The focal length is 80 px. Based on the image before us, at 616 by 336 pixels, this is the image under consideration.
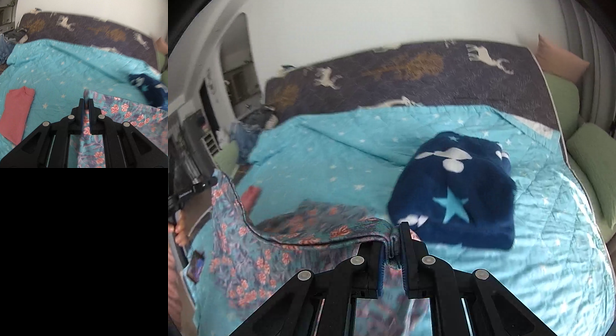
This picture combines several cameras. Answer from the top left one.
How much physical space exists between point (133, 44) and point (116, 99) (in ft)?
3.028

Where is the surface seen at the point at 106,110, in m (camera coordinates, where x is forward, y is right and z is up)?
(0.148, 0.043, -0.051)

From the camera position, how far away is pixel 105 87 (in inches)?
15.34

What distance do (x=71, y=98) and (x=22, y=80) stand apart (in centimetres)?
33.3

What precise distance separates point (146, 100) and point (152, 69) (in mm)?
657

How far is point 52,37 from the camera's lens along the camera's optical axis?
2.240ft

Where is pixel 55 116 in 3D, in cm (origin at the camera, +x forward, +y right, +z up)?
(24.6, -9.4, -11.0)

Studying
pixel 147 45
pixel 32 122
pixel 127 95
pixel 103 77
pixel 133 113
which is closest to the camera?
pixel 133 113

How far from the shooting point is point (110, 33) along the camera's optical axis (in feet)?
2.418

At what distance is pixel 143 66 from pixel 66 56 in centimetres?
77.8

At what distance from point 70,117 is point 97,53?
609 mm

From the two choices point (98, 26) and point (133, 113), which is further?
point (98, 26)

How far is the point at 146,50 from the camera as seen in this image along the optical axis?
75.4 centimetres

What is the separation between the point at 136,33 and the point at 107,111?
1176 mm

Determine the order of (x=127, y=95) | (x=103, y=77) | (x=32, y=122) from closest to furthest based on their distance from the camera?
(x=32, y=122)
(x=127, y=95)
(x=103, y=77)

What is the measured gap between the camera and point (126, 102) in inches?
6.30

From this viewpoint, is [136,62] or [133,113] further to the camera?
[136,62]

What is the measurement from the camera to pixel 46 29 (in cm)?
67.4

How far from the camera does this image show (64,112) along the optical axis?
10.16 inches

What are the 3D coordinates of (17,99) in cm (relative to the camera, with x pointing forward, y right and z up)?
(26.7, -29.2, -7.0)

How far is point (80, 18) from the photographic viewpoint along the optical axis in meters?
0.723

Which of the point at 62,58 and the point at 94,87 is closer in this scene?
the point at 94,87

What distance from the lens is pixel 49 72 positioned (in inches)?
18.82
